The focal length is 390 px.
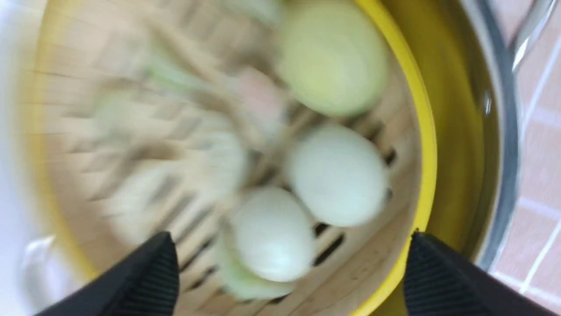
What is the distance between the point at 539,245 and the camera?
20.9cm

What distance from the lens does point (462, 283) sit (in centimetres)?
8.6

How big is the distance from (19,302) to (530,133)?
1.182ft

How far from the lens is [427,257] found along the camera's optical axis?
0.334 ft

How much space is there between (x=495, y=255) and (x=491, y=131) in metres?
0.050

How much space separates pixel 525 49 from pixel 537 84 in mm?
18

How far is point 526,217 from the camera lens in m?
0.207

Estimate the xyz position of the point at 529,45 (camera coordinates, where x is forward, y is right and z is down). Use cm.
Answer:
(18.6, 11.6, -5.5)

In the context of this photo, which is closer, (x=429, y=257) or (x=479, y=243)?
(x=429, y=257)

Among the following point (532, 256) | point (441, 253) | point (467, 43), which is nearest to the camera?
point (441, 253)

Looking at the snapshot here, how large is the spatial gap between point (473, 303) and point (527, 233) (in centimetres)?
15.6

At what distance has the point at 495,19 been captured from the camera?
13.7 cm

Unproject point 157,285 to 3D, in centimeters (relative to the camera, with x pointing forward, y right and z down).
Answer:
(10.1, -3.2, 3.1)

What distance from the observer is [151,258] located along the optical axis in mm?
98

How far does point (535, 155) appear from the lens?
0.198 metres

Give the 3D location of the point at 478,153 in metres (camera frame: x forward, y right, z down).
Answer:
(0.157, 0.078, -0.004)

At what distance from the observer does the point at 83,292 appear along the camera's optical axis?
3.22 inches

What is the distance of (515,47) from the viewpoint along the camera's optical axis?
0.188 meters

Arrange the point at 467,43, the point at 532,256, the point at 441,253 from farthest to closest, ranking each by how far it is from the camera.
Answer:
the point at 532,256, the point at 467,43, the point at 441,253

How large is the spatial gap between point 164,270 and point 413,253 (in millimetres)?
68

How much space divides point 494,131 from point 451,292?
0.083 meters

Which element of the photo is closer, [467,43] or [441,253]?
[441,253]
